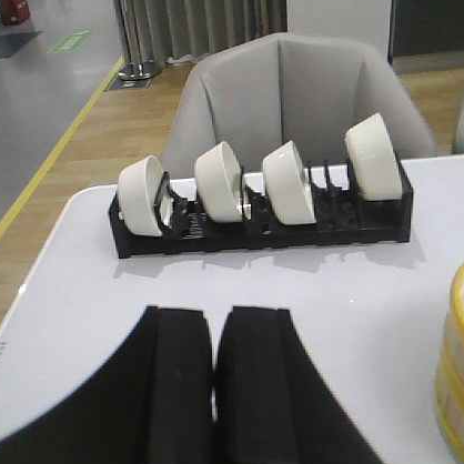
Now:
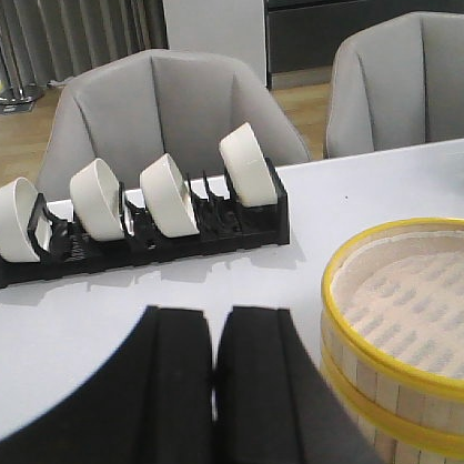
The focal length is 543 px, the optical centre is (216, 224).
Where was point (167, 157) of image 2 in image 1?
[291, 144]
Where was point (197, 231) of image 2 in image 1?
[314, 220]
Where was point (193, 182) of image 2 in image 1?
[313, 170]
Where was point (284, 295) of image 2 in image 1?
[400, 295]
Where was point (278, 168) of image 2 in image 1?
[403, 161]
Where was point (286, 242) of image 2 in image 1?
[406, 240]
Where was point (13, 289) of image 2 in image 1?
[136, 260]
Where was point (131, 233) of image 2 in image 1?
[248, 217]
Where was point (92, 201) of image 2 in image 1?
[215, 183]
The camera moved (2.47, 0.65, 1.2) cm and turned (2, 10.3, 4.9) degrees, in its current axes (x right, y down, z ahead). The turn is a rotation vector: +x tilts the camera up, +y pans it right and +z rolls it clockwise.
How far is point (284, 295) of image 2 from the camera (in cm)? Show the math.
Match in image 1: (400, 295)
Lens distortion: small
With the camera's turn undone = (400, 295) rotated by (-2, -10.3, -4.9) degrees = (303, 300)
Shift in x = 303 - 284 = 19 px
Pixels from centre = 303 - 216 = 87 px
Depth = (focal length * move right - pixels from centre * move ahead) / shift = (543 * 2.47 - 87 * 1.2) / 19 = (1341.21 - 104.4) / 19 = 1236.81 / 19 = 65.1 cm
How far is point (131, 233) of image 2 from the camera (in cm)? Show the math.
Match in image 1: (248, 217)
Lens distortion: small
With the camera's turn undone = (248, 217) rotated by (-2, -10.3, -4.9) degrees = (150, 237)
Shift in x = 150 - 131 = 19 px
Pixels from centre = 150 - 216 = -66 px
Depth = (focal length * move right - pixels from centre * move ahead) / shift = (543 * 2.47 - (-66) * 1.2) / 19 = (1341.21 - (-79.2)) / 19 = 1420.41 / 19 = 74.8 cm
